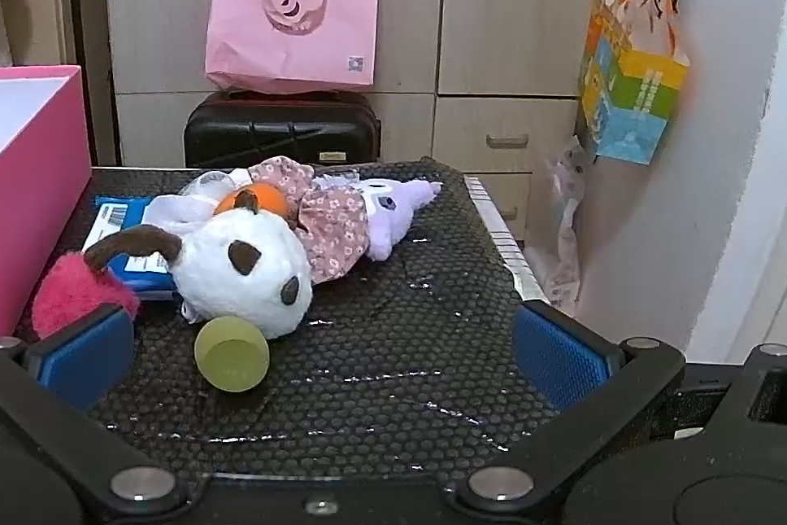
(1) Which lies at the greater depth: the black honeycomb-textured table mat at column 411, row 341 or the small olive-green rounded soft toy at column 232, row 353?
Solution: black honeycomb-textured table mat
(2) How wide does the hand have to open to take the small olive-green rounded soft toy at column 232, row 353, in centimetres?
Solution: 4
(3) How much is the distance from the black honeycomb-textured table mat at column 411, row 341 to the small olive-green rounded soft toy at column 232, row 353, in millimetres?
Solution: 113
